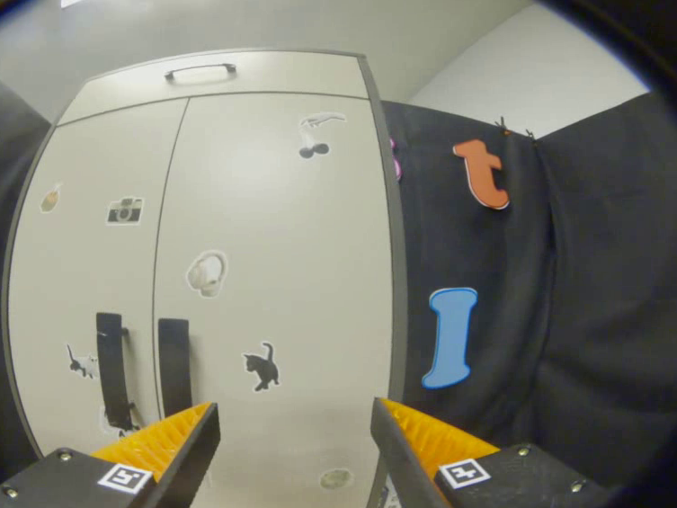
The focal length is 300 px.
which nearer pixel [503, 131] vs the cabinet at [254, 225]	The cabinet at [254, 225]
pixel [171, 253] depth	26.7 cm
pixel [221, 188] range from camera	29.5 cm
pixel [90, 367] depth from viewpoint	21.3 cm
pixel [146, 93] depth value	30.9 cm
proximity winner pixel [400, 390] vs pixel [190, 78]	Pixel [400, 390]
